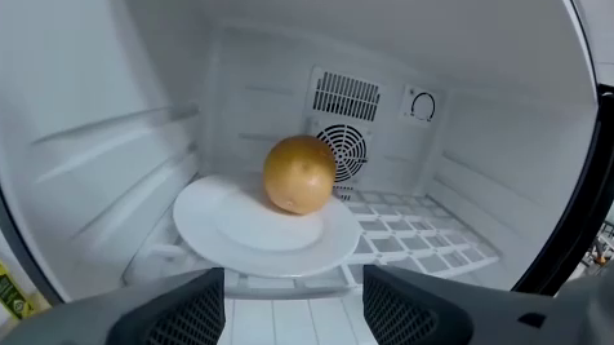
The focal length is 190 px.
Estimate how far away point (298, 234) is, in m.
0.153
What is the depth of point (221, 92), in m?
0.202
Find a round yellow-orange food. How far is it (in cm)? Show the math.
Position in the image: (298, 176)
Edges: (299, 136), (299, 215)
Span in pixels = 215 - 136 = 79 px
True span ~ 6.8 cm
Distance = focal length * true span / span in pixels = 190 * 6.8 / 79 = 16.4 cm
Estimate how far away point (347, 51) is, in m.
0.203
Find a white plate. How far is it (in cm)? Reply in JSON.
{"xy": [265, 230], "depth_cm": 14.9}
